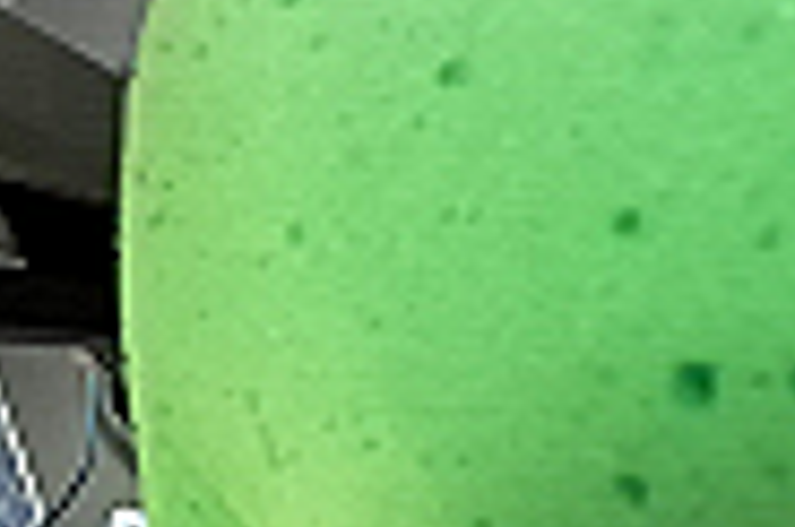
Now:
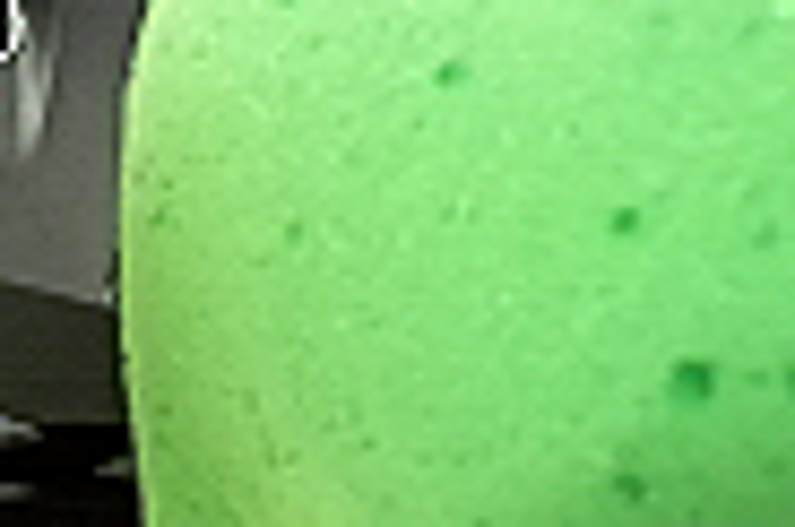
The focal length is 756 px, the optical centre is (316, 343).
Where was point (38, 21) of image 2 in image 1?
out of view
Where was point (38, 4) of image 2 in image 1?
out of view
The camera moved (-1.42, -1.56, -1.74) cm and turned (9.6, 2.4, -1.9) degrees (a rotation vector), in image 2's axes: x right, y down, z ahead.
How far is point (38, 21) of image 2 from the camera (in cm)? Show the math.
Match in image 1: out of view, so can't triangulate
Depth ≈ 54.1 cm
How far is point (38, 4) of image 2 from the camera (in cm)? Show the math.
Match in image 1: out of view, so can't triangulate
Depth ≈ 54.2 cm
